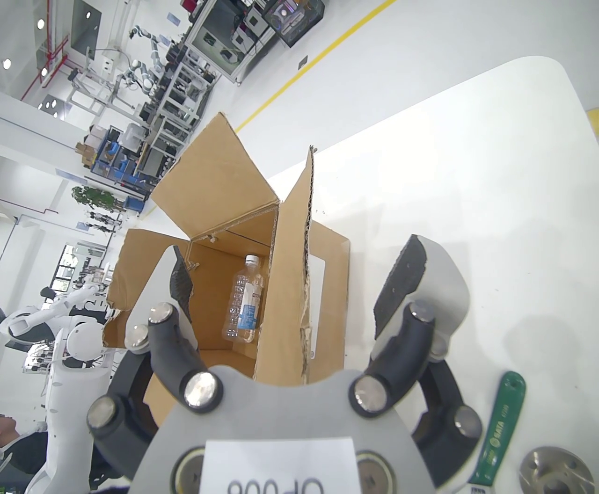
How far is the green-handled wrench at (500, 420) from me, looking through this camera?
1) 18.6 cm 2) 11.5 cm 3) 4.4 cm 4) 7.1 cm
1) 18.6 cm

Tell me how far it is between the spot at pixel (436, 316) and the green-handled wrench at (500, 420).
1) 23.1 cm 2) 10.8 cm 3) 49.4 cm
1) 23.1 cm

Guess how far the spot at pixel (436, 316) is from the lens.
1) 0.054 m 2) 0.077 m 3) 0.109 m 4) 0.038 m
2) 0.077 m

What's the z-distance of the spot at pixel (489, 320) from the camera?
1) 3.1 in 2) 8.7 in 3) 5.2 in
2) 8.7 in

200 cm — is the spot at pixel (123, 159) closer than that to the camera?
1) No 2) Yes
1) No

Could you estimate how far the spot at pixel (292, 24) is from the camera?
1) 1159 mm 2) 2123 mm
2) 2123 mm

